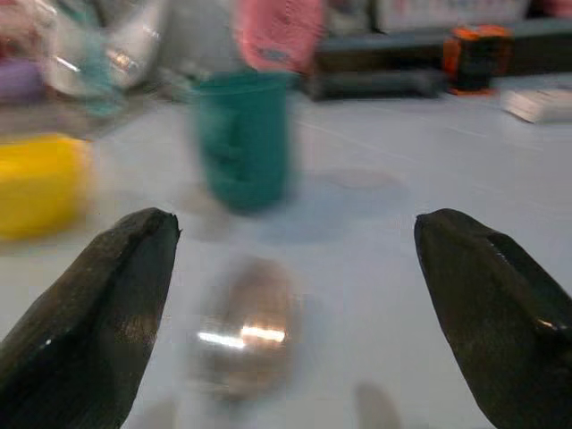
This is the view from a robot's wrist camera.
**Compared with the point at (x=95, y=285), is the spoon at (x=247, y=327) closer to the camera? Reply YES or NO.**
NO.

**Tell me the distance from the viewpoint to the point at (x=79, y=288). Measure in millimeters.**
62

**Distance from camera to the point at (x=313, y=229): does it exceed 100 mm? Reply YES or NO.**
YES.

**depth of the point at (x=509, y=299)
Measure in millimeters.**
63

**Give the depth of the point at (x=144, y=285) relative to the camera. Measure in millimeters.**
77

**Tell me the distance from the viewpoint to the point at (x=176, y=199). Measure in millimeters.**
315

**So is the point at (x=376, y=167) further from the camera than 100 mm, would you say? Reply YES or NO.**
YES.

